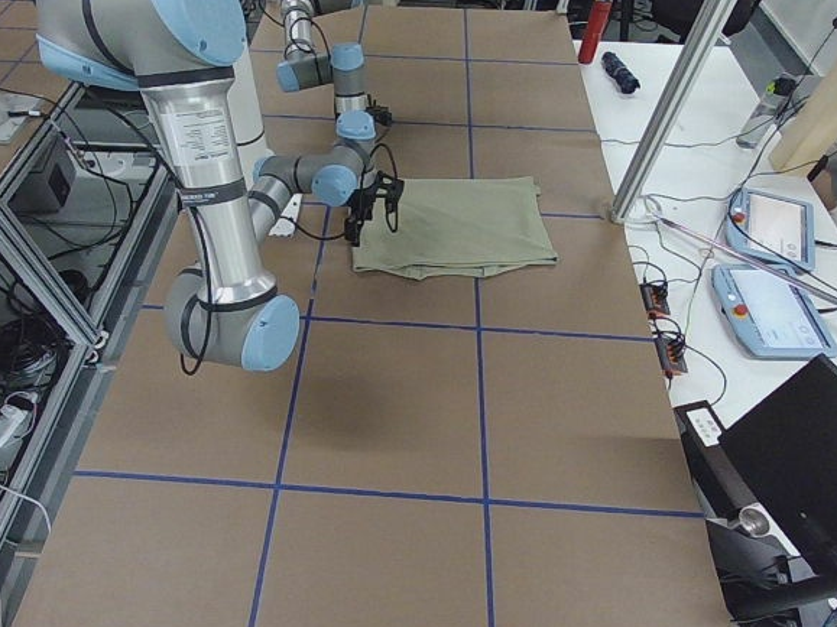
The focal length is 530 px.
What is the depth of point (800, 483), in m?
0.865
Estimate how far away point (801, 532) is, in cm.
90.1
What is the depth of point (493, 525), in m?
0.983
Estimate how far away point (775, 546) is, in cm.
103.8
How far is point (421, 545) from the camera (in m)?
0.961
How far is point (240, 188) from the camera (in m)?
0.711
